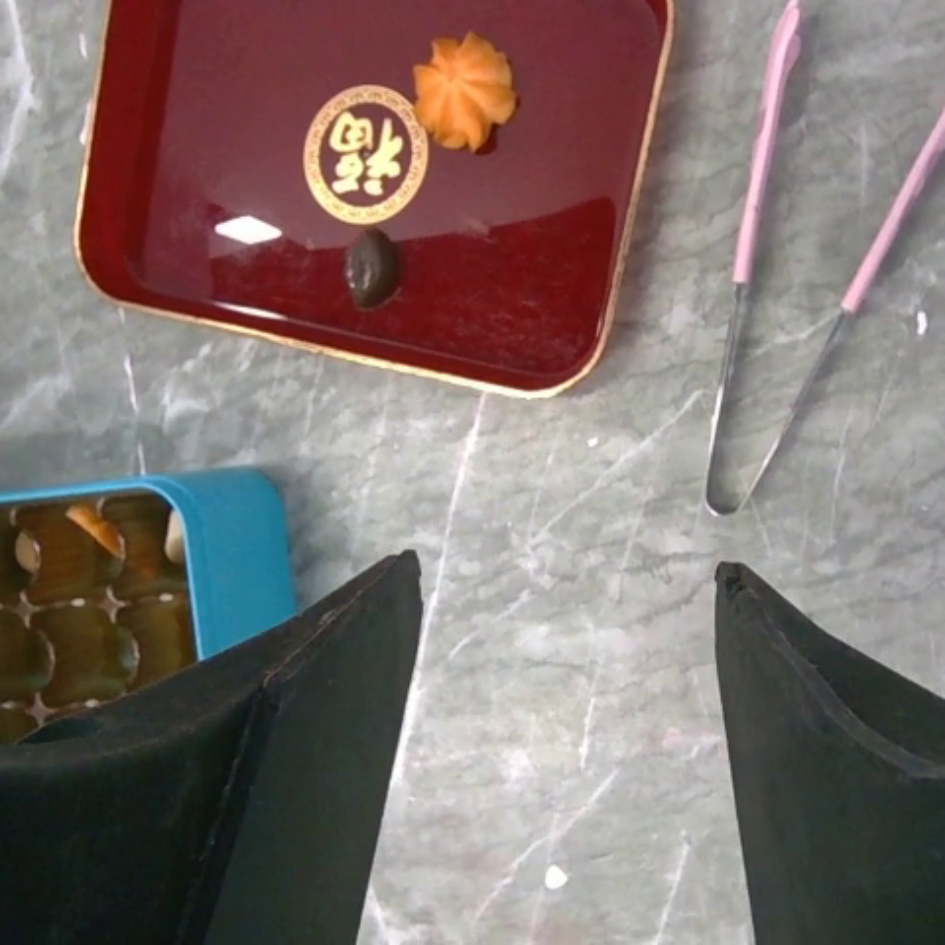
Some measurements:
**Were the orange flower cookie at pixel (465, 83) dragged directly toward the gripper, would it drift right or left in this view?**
right

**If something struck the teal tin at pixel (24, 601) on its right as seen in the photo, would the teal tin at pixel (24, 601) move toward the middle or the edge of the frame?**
the edge

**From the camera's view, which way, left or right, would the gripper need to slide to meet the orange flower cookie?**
left

